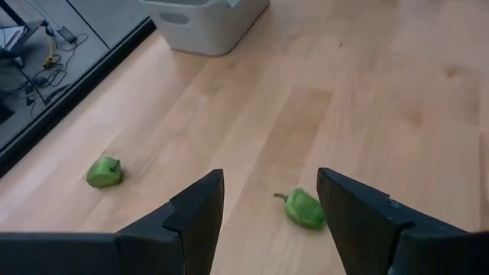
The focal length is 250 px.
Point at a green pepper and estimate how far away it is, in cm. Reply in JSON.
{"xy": [303, 209], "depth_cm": 19.9}
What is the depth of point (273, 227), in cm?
21.8
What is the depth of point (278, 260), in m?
0.202
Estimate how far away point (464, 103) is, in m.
0.258
